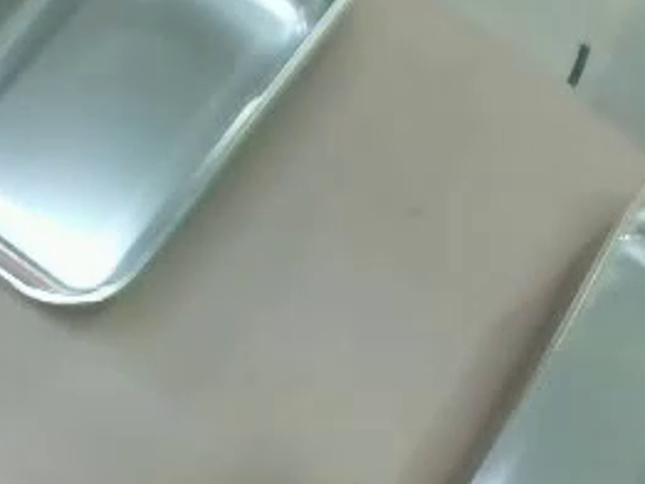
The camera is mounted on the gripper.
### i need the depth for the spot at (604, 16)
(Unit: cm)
152.1 centimeters.

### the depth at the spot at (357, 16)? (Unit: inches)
15.4 inches.

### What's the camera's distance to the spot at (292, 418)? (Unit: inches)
13.5 inches.

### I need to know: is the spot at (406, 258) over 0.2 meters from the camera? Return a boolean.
True

